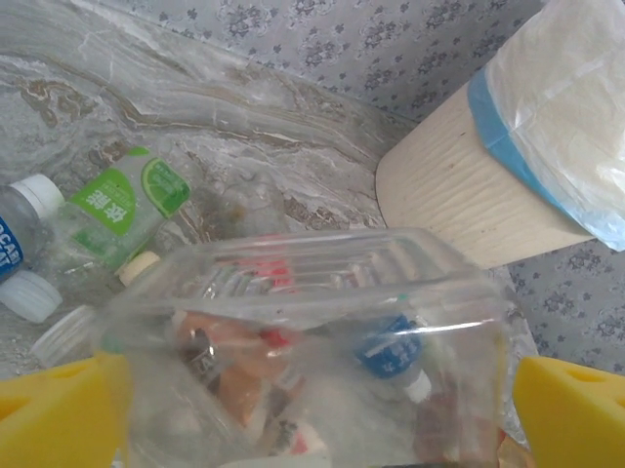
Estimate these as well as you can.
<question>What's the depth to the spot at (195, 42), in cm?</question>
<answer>Roughly 45.3 cm from the viewpoint.</answer>
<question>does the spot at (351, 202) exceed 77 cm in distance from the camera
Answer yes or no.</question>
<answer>no</answer>
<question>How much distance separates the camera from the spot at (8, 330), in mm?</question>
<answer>251 mm, roughly.</answer>
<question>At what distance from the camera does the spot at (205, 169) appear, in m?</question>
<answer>The spot at (205, 169) sits about 0.391 m away.</answer>
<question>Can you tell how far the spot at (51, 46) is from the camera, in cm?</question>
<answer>Looks like 34.6 cm.</answer>
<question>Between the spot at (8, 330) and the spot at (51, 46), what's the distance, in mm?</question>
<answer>Roughly 257 mm.</answer>
